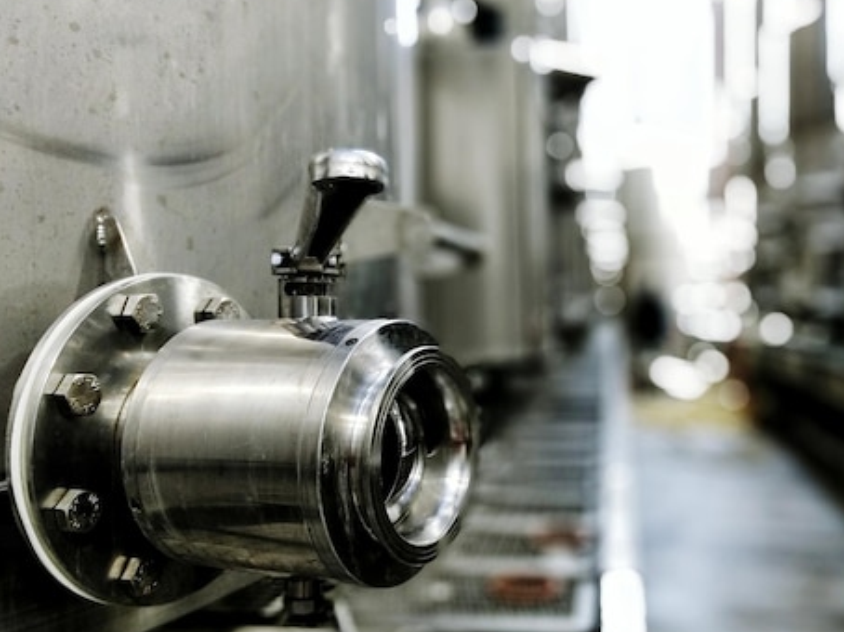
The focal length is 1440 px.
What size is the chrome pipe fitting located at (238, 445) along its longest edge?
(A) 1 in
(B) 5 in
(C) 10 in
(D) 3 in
(C) 10 in
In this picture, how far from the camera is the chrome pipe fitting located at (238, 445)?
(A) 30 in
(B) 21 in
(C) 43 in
(A) 30 in
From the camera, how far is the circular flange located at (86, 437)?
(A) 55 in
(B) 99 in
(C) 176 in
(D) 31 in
(D) 31 in
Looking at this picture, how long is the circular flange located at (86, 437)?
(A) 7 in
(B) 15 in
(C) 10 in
(A) 7 in
